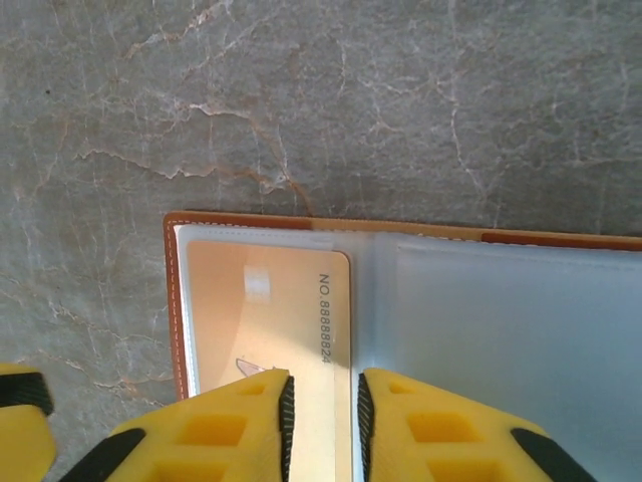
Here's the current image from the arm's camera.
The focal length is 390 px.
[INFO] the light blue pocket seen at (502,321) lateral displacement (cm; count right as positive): 3.7
